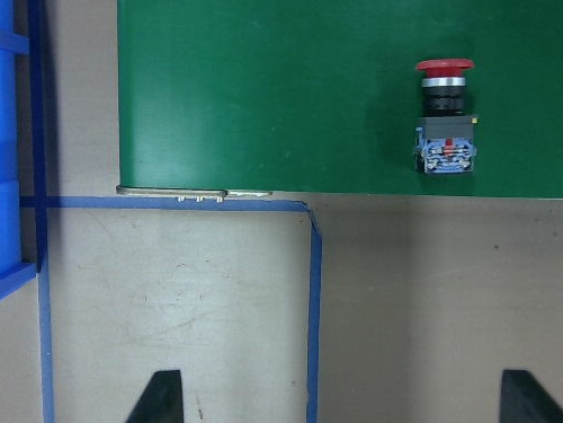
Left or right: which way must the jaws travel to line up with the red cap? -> right
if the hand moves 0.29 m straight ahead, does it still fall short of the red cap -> no
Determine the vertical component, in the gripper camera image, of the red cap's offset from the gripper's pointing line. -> 0.122 m up
